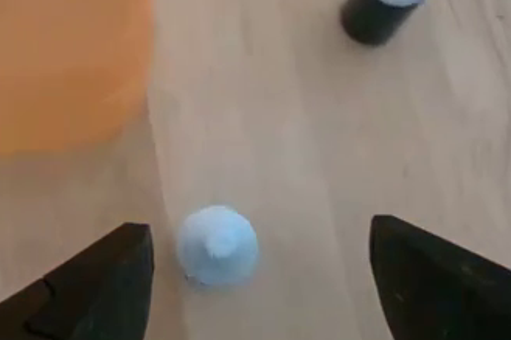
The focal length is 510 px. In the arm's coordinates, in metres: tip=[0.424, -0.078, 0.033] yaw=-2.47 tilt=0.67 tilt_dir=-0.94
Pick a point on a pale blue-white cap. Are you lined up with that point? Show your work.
Pale blue-white cap: at (216, 247)
Spot straight below the gripper: (252, 248)
Error right in the picture ≈ -0.010 m
Error up in the picture ≈ 0.000 m
Picture right, in the arm's axes = (cos(yaw), sin(yaw)) = (cos(-2.47), sin(-2.47)) = (-0.783, -0.622)
Picture up, in the arm's axes = (-sin(yaw), cos(yaw)) = (0.622, -0.783)
Move = error right × picture right + error up × picture up = -0.010 × (-0.783, -0.622) + 0.000 × (0.622, -0.783) = (0.008, 0.006) m
Target = tip + move = (0.424, -0.078) + (0.008, 0.006) = (0.432, -0.072) m
Distance to move = √(0.008² + 0.006²) = 0.010 m
Lined up (within 0.02 m)? 0.010 < 0.02, so yes
